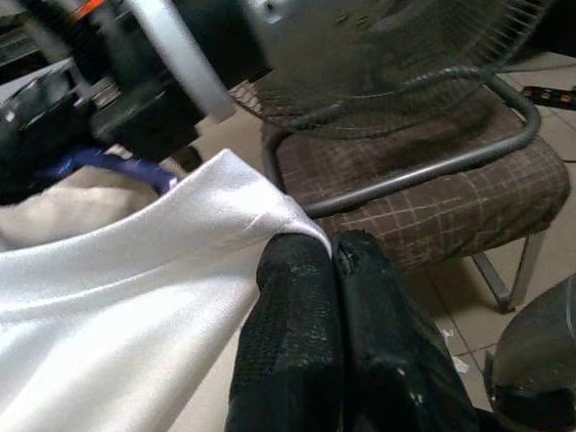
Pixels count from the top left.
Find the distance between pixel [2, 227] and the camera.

0.230 m

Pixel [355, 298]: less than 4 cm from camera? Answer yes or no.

no

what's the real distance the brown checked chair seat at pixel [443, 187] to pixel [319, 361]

0.597 m

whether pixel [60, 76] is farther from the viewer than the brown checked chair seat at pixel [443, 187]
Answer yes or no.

no

